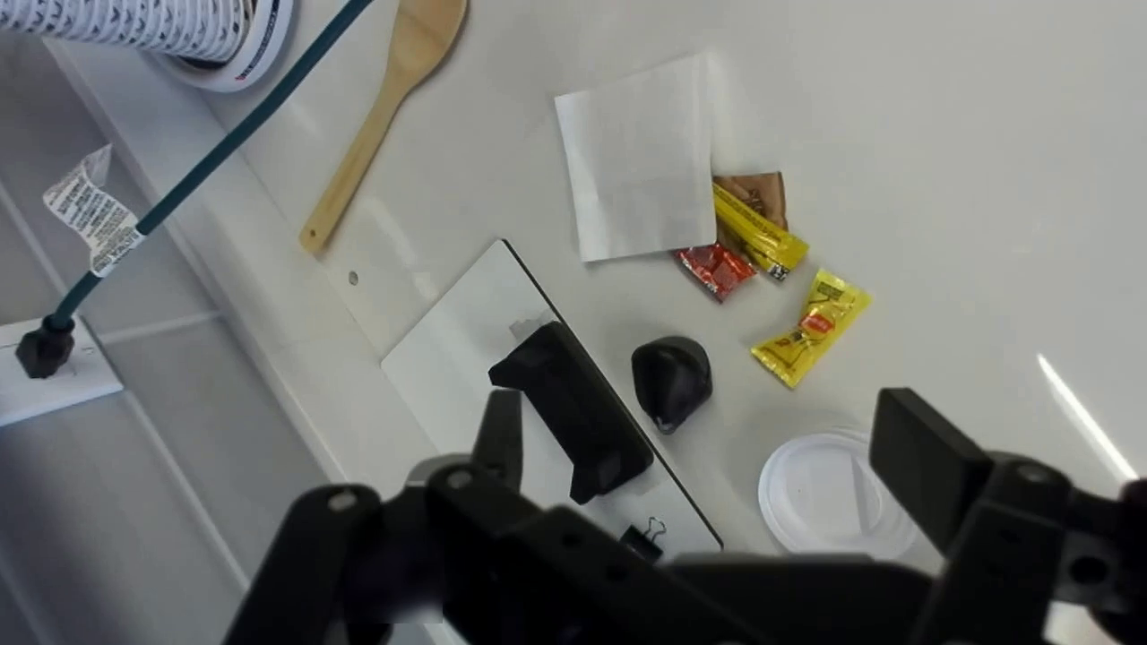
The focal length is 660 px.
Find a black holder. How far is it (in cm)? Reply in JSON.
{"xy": [579, 412], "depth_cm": 50.9}
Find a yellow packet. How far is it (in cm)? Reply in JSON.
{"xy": [810, 327], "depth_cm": 42.0}
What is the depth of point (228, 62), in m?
0.592
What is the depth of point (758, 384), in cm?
45.4
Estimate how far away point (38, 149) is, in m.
0.548
